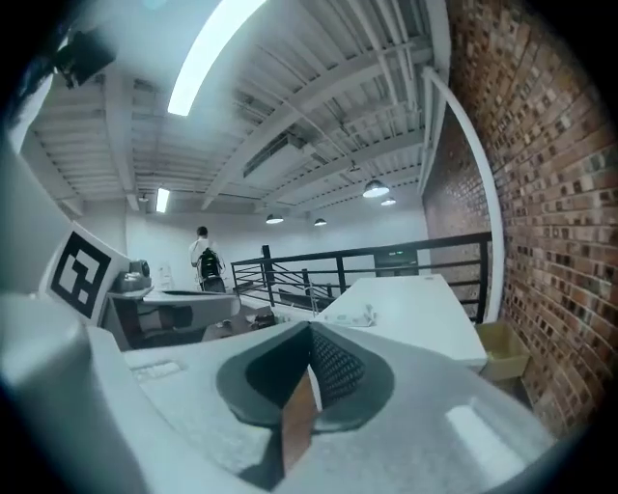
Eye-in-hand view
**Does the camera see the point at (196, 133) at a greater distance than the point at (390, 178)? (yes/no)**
No.

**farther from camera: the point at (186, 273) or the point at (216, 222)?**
The point at (216, 222).

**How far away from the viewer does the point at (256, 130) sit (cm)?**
Approx. 179 cm.

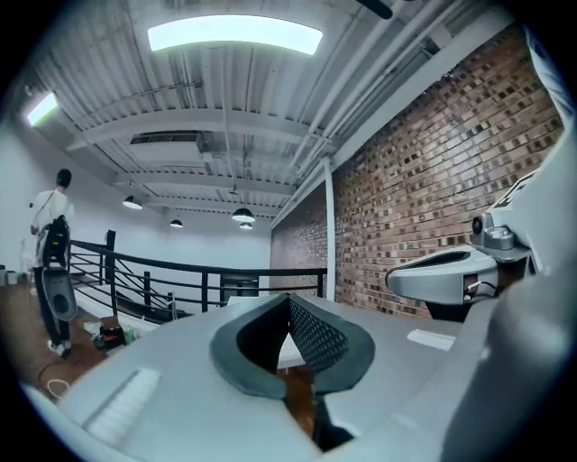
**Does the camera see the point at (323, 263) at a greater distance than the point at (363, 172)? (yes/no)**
Yes.

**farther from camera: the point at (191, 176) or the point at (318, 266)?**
The point at (191, 176).

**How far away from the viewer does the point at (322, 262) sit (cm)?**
Approx. 204 cm.

